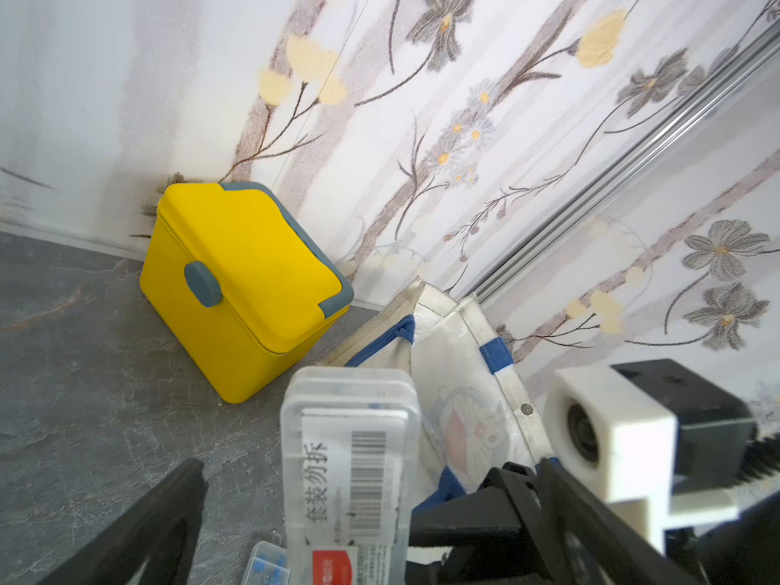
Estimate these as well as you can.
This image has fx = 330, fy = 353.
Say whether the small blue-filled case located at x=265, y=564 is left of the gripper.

yes

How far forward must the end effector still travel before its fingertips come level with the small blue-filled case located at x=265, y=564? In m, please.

about 0.110 m

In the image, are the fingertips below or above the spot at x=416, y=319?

below

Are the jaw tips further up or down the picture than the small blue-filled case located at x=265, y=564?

up

